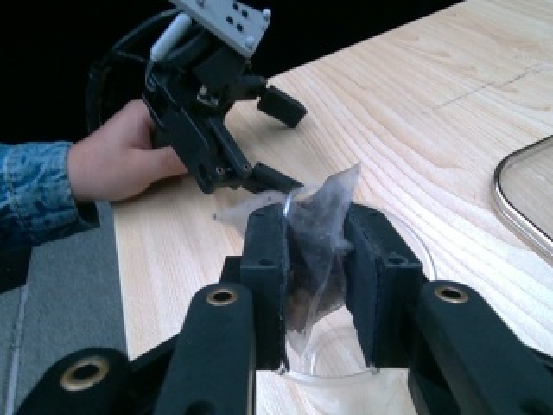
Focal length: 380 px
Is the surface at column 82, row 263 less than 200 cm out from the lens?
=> Yes.
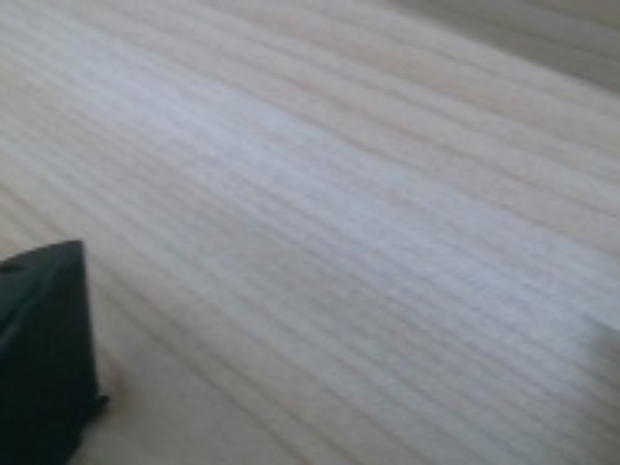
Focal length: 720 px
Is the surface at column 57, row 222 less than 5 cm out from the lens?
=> No.
